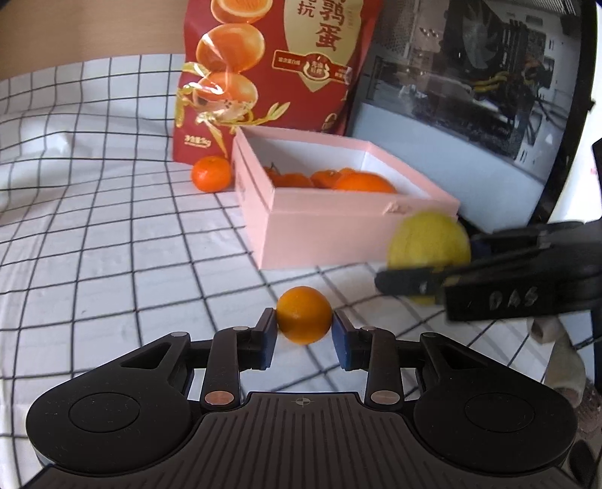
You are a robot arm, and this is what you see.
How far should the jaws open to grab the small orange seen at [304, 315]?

About 3.2 cm

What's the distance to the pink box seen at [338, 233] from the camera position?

About 21.5 cm

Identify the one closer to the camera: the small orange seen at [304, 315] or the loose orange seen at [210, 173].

The small orange

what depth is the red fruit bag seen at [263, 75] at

About 30.3 cm

